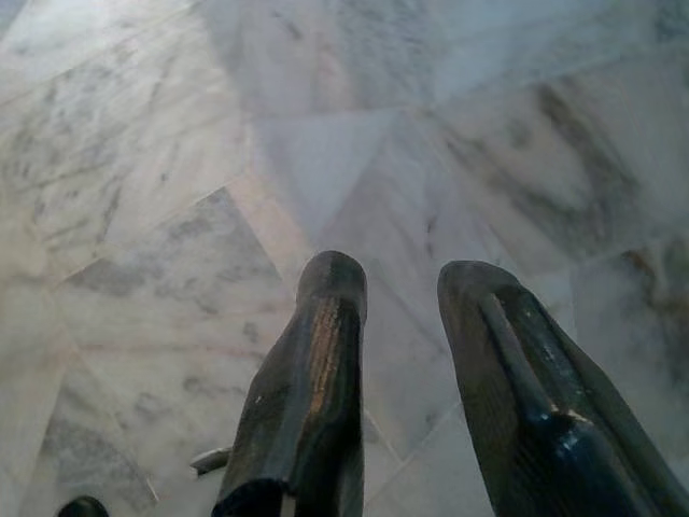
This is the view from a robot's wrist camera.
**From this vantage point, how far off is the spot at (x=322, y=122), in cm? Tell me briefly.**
Estimated at 70.3 cm.

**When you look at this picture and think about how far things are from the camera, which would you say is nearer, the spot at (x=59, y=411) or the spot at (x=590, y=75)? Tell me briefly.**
The spot at (x=59, y=411) is closer.

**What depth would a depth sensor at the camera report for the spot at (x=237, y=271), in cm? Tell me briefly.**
Depth: 66.5 cm.

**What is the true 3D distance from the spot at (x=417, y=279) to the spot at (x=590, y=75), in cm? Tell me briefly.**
It comes to 54.3 cm.

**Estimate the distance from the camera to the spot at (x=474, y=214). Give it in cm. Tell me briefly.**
Roughly 68.9 cm from the viewpoint.

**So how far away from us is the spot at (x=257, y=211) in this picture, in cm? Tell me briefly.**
Around 67.9 cm.

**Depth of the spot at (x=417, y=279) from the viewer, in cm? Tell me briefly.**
66.8 cm, roughly.

